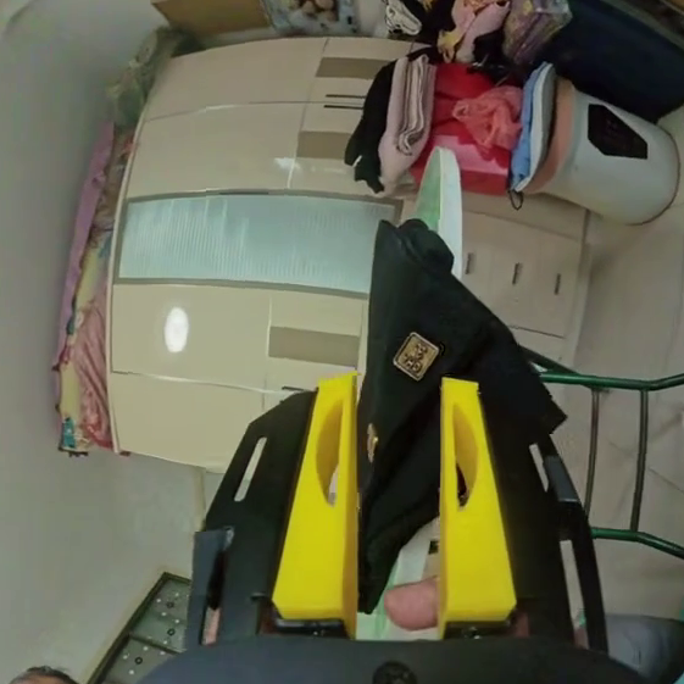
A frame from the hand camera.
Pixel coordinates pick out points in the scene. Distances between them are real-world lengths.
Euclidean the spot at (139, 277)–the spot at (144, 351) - 0.39 metres
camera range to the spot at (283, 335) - 1.63 metres
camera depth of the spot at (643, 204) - 0.93 metres
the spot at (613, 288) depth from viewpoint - 1.19 metres
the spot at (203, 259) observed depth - 1.67 metres
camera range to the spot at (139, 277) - 1.73 metres
